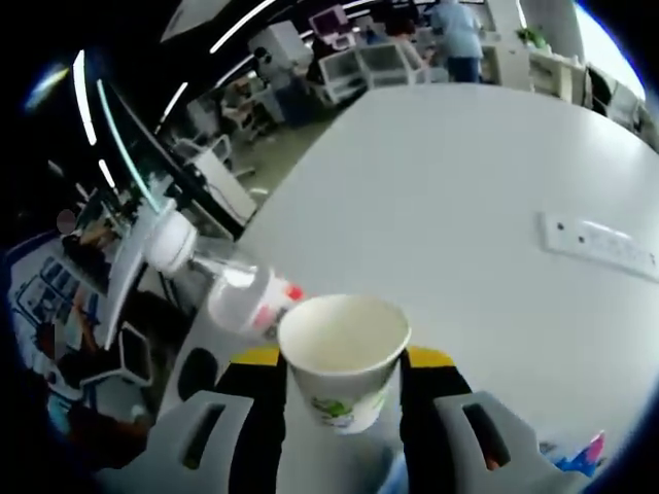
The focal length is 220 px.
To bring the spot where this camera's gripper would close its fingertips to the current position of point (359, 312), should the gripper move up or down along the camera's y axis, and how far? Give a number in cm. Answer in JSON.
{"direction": "up", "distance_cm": 2.3}

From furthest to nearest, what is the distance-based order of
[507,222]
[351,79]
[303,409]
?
[351,79], [507,222], [303,409]

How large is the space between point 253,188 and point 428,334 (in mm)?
2401

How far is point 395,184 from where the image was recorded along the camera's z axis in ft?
0.95

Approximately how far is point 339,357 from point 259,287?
0.204 ft

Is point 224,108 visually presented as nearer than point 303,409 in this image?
No

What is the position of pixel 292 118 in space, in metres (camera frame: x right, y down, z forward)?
(-0.705, -1.989, 2.792)

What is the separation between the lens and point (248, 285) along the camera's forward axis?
0.376 ft

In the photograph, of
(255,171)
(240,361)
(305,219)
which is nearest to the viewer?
(240,361)

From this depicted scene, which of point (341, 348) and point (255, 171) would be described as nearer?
point (341, 348)

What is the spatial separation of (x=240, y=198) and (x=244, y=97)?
10.109 feet

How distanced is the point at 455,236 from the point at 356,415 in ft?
0.65

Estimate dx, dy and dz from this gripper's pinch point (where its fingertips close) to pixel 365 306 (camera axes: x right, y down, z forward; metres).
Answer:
(0.002, -0.025, -0.013)

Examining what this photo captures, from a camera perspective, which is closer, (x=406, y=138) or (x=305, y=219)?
(x=305, y=219)

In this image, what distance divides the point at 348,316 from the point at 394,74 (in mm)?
2097

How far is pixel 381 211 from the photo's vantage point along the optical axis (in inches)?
10.74

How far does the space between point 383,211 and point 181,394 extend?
0.38m

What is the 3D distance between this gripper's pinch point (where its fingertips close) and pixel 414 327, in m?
0.08

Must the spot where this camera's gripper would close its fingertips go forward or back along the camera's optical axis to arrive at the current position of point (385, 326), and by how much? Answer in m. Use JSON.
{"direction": "back", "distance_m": 0.029}

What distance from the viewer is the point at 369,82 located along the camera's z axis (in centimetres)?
165.8

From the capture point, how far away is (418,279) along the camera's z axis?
8.05 inches

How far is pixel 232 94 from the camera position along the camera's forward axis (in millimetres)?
3002

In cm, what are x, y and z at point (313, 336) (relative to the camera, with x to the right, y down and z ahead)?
(-1.2, 4.1, 9.7)

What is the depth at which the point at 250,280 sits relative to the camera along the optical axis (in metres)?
0.12

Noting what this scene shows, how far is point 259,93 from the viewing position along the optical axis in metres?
3.03

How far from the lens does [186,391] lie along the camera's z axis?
0.19 metres

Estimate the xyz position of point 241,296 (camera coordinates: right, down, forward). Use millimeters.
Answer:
(-55, 26, 112)
